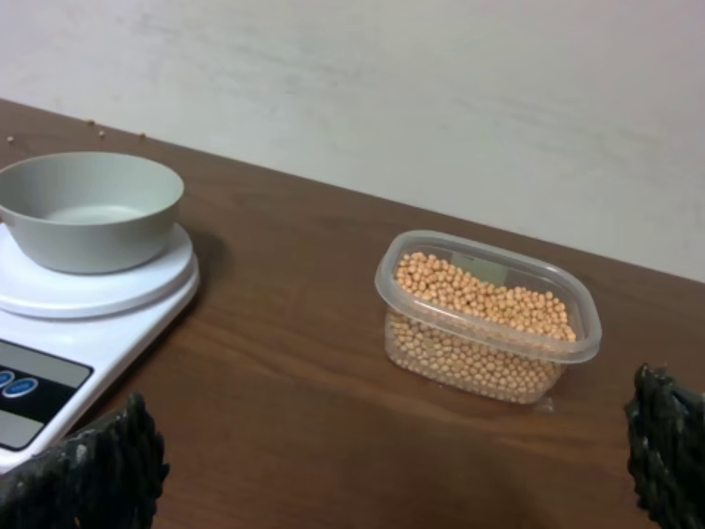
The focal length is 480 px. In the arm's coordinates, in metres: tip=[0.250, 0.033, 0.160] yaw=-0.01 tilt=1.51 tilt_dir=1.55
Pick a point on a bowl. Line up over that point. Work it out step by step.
Bowl: pixel (82, 203)
Spot straight below the gripper: below the picture
Error right in the picture ≈ -0.220 m
Error up in the picture ≈ 0.284 m
Picture right, in the arm's axes = (cos(yaw), sin(yaw)) = (cos(-0.01), sin(-0.01)) = (1.000, -0.010)
Picture up, in the arm's axes = (-sin(yaw), cos(yaw)) = (0.010, 1.000)
Move = error right × picture right + error up × picture up = -0.220 × (1.000, -0.010) + 0.284 × (0.010, 1.000) = (-0.217, 0.286) m
Target = tip + move = (0.250, 0.033) + (-0.217, 0.286) = (0.033, 0.319) m
Distance to move = √((-0.217)² + 0.286²) = 0.359 m
Lined up already (within 0.02 m)? 0.359 ≥ 0.02, so no
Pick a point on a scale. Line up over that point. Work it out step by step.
Scale: pixel (30, 331)
Spot straight below the gripper: below the picture
Error right in the picture ≈ -0.189 m
Error up in the picture ≈ 0.164 m
Picture right, in the arm's axes = (cos(yaw), sin(yaw)) = (cos(-0.01), sin(-0.01)) = (1.000, -0.010)
Picture up, in the arm's axes = (-sin(yaw), cos(yaw)) = (0.010, 1.000)
Move = error right × picture right + error up × picture up = -0.189 × (1.000, -0.010) + 0.164 × (0.010, 1.000) = (-0.187, 0.166) m
Target = tip + move = (0.250, 0.033) + (-0.187, 0.166) = (0.063, 0.199) m
Distance to move = √((-0.187)² + 0.166²) = 0.250 m
Lined up already (within 0.02 m)? 0.250 ≥ 0.02, so no
